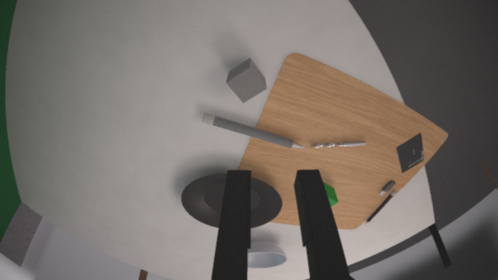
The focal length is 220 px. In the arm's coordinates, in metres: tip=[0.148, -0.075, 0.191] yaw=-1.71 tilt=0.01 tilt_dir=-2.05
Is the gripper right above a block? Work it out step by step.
Block: pixel (246, 80)
Where the gripper would land: (259, 59)
Gap right in the image ~ -0.014 m
Gap up in the image ~ -0.012 m
Image right, in the arm's axes = (cos(yaw), sin(yaw)) = (cos(-1.71), sin(-1.71)) = (-0.139, -0.990)
Image up, in the arm's axes = (-sin(yaw), cos(yaw)) = (0.990, -0.139)
Move = gap right * image right + gap up * image up = -0.014 * (-0.139, -0.990) + (-0.012) * (0.990, -0.139) = (-0.010, 0.016) m
Target = tip + move = (0.148, -0.075) + (-0.010, 0.016) = (0.138, -0.059) m
Length of the move = sqrt((-0.010)**2 + 0.016**2) = 0.019 m
Lined up (within 0.02 m)? 0.019 < 0.02, so yes
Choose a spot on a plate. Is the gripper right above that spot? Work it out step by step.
Plate: pixel (210, 198)
Where the gripper would land: (259, 59)
Gap right in the image ~ -0.083 m
Gap up in the image ~ -0.243 m
Image right, in the arm's axes = (cos(yaw), sin(yaw)) = (cos(-1.71), sin(-1.71)) = (-0.139, -0.990)
Image up, in the arm's axes = (-sin(yaw), cos(yaw)) = (0.990, -0.139)
Move = gap right * image right + gap up * image up = -0.083 * (-0.139, -0.990) + (-0.243) * (0.990, -0.139) = (-0.229, 0.116) m
Target = tip + move = (0.148, -0.075) + (-0.229, 0.116) = (-0.081, 0.041) m
Length of the move = sqrt((-0.229)**2 + 0.116**2) = 0.257 m
Lined up (within 0.02 m)? 0.257 >= 0.02, so no
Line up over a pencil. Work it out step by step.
Pencil: pixel (381, 205)
Where the gripper would land: (259, 59)
Gap right in the image ~ 0.281 m
Gap up in the image ~ -0.300 m
Image right, in the arm's axes = (cos(yaw), sin(yaw)) = (cos(-1.71), sin(-1.71)) = (-0.139, -0.990)
Image up, in the arm's axes = (-sin(yaw), cos(yaw)) = (0.990, -0.139)
Move = gap right * image right + gap up * image up = 0.281 * (-0.139, -0.990) + (-0.300) * (0.990, -0.139) = (-0.336, -0.236) m
Target = tip + move = (0.148, -0.075) + (-0.336, -0.236) = (-0.188, -0.311) m
Length of the move = sqrt((-0.336)**2 + (-0.236)**2) = 0.411 m
Lined up before moving (within 0.02 m)? 0.411 >= 0.02, so no
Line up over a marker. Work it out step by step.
Marker: pixel (250, 131)
Where the gripper would land: (259, 59)
Gap right in the image ~ -0.011 m
Gap up in the image ~ -0.088 m
Image right, in the arm's axes = (cos(yaw), sin(yaw)) = (cos(-1.71), sin(-1.71)) = (-0.139, -0.990)
Image up, in the arm's axes = (-sin(yaw), cos(yaw)) = (0.990, -0.139)
Move = gap right * image right + gap up * image up = -0.011 * (-0.139, -0.990) + (-0.088) * (0.990, -0.139) = (-0.086, 0.023) m
Target = tip + move = (0.148, -0.075) + (-0.086, 0.023) = (0.062, -0.052) m
Length of the move = sqrt((-0.086)**2 + 0.023**2) = 0.089 m
Lined up before moving (within 0.02 m)? 0.089 >= 0.02, so no
